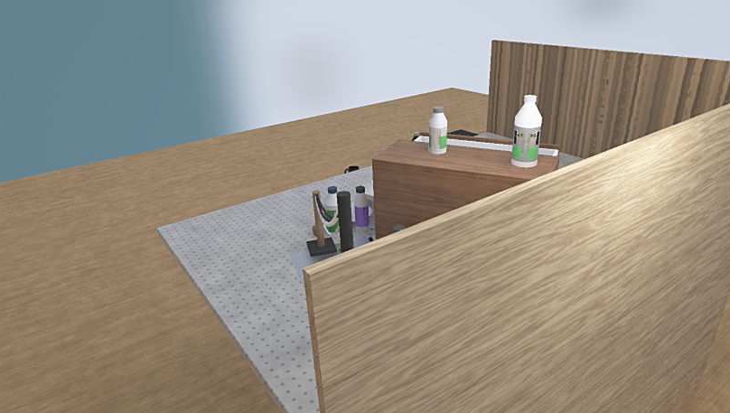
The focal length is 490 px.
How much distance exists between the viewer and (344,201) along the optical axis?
0.98 metres

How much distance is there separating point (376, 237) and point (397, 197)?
0.17 meters

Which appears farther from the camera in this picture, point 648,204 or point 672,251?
point 672,251

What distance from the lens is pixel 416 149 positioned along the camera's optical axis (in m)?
1.50

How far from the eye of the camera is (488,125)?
2.52 meters

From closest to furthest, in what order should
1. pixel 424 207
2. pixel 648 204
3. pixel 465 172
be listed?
pixel 648 204 → pixel 465 172 → pixel 424 207

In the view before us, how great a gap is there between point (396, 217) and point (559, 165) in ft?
3.12

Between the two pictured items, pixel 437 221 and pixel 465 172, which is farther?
pixel 465 172

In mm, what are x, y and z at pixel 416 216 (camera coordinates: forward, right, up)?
(1449, 154, -29)

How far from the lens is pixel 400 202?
1457 mm

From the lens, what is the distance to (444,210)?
55.00 inches

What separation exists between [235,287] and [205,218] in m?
0.50

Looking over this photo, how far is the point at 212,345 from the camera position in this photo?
7.860ft

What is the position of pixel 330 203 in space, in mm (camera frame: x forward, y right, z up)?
(1545, -109, 9)

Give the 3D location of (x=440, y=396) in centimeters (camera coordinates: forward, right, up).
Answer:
(89.6, 13.8, -34.8)

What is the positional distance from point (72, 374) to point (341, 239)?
1.93m

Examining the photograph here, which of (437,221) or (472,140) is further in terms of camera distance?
(472,140)

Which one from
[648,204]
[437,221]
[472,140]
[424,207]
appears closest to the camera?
[437,221]

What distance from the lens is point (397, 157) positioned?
1.44 m

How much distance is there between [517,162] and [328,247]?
603 mm

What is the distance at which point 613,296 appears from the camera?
1199 mm

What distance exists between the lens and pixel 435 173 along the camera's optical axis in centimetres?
136.6

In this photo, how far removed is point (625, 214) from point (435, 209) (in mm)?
495
